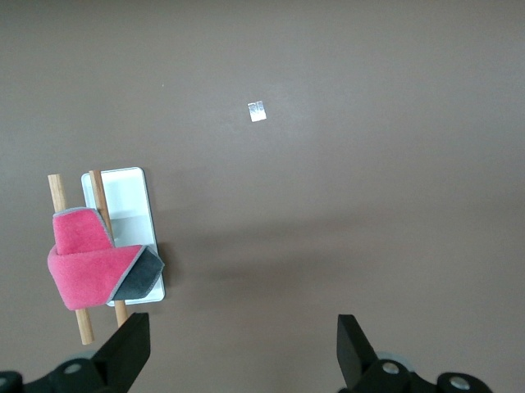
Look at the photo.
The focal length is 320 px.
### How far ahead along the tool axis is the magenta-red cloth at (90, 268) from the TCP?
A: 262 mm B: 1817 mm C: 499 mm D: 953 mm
A

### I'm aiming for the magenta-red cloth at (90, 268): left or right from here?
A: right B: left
B

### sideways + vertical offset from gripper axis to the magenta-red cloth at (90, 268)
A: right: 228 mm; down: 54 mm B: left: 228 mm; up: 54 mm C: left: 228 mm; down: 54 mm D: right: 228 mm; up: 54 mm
C

